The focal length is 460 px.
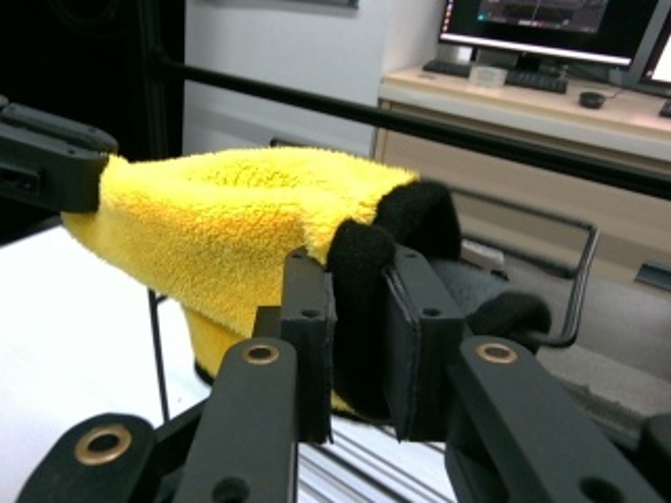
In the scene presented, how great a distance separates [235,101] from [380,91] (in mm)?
612

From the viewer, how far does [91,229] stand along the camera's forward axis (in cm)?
16.6

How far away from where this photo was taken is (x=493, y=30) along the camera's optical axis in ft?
5.146

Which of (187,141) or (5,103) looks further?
(187,141)

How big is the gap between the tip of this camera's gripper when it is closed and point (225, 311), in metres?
0.040

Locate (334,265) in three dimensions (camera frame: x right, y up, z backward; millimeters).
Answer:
(0, -3, -94)

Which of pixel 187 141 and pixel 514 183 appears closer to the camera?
pixel 514 183

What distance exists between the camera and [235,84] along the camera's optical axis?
4.350 ft

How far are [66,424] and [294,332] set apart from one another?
1.362ft

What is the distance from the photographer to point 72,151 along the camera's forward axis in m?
0.153

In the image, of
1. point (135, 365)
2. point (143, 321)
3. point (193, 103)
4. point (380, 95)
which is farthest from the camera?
point (193, 103)

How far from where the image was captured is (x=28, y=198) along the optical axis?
153mm

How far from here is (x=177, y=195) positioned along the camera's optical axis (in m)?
0.130

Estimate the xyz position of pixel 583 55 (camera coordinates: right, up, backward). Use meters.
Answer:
(0.774, 0.614, -1.461)

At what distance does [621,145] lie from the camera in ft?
3.711

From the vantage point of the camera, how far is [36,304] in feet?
1.691

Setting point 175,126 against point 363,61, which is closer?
point 363,61

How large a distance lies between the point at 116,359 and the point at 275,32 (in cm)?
133.4

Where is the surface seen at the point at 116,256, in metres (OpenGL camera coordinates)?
(-0.080, -0.002, -0.161)

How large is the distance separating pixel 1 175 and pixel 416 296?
5.74 inches

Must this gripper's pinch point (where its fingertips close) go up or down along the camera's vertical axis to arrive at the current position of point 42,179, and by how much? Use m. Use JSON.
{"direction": "up", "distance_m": 0.031}

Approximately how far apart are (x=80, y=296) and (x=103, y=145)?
0.447 metres

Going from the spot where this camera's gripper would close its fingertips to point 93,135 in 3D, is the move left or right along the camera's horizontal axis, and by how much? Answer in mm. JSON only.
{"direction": "left", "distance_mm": 93}

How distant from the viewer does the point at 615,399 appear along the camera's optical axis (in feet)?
4.460

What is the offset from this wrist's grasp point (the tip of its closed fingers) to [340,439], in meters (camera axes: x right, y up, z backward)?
(0.002, -0.162, -0.298)

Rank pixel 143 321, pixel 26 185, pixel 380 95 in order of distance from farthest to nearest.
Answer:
pixel 380 95 > pixel 143 321 > pixel 26 185

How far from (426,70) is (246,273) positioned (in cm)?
156.0
